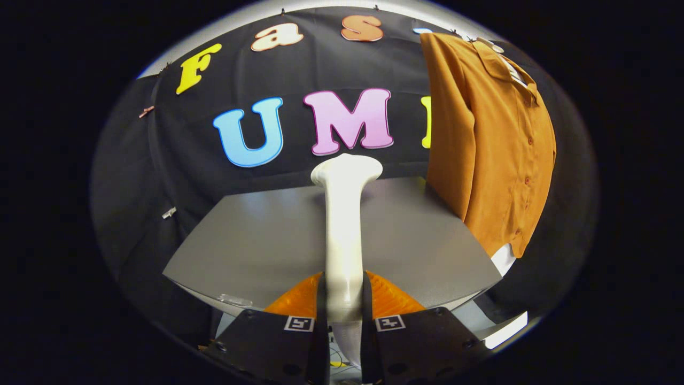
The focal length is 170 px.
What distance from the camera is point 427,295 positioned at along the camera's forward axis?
145 mm

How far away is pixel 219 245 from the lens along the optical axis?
242 mm

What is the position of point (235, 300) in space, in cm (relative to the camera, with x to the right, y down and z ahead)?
(-13.5, 14.1, 14.7)

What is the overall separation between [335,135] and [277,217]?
505 millimetres

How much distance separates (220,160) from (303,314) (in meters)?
0.816

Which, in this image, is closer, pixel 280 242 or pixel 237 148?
pixel 280 242

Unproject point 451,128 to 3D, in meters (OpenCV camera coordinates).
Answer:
(0.154, -0.119, 0.200)

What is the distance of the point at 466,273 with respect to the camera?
15.6cm

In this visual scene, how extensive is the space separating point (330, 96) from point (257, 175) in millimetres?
496

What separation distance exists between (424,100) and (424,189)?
0.614m

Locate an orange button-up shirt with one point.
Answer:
[494, 144]

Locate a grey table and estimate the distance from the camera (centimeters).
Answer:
[256,241], 25.4 centimeters

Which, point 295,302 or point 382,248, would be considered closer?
point 295,302

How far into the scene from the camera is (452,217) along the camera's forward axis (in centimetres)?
25.4

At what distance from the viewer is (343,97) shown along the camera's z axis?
58.9 centimetres

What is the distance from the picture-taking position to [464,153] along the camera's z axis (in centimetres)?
19.9

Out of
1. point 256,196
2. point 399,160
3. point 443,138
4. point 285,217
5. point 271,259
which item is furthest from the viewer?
point 399,160

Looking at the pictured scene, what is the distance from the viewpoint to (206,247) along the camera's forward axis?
23.3cm

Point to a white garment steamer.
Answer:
(343, 224)

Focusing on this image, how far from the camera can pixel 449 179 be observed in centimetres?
26.2
